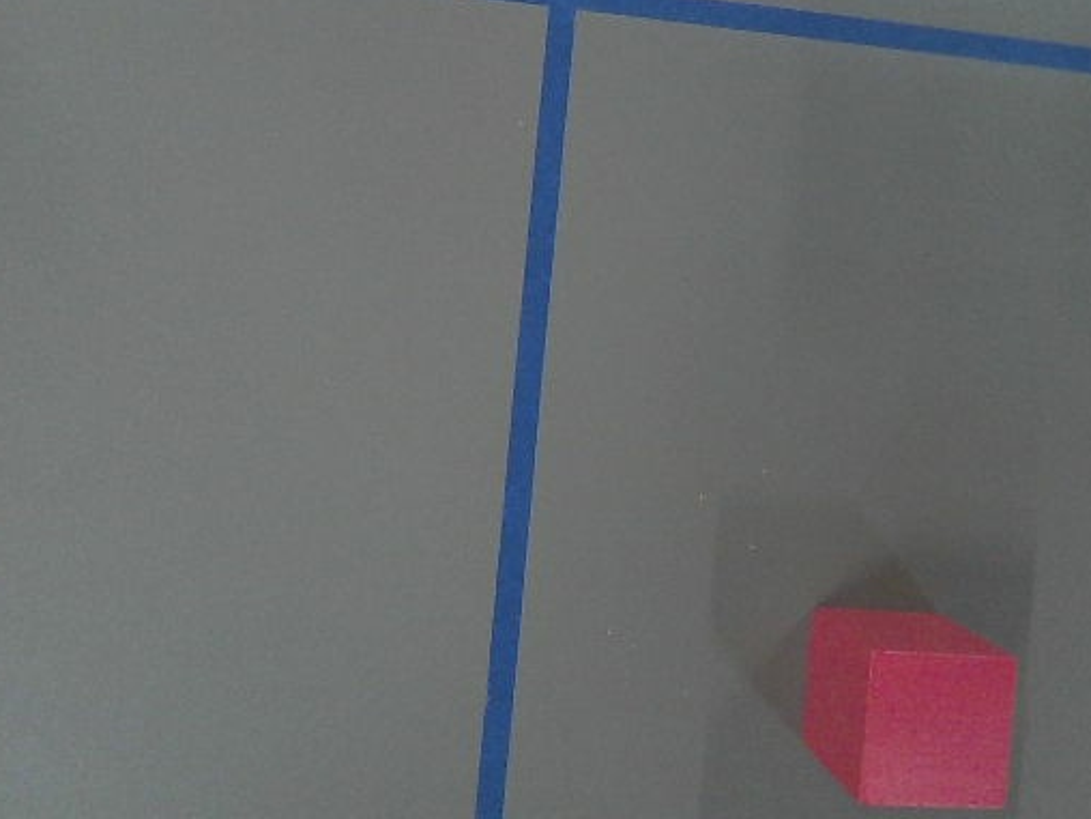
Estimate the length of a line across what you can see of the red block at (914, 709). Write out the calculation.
True size ≈ 6.9 cm
Edge pixels: (805, 701), (1013, 717)
Size in the image = sqrt((1013 - 805)^2 + (717 - 701)^2) = 209 px
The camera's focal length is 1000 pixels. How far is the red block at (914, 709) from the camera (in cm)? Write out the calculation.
Depth = focal length * true size / size in the image = 1000 * 6.9 / 209 = 33.0 cm
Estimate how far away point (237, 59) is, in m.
0.348
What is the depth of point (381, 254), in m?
0.352
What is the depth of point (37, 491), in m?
0.341
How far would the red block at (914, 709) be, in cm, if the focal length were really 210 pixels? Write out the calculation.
Depth = focal length * true size / size in the image = 210 * 6.9 / 209 = 6.9 cm
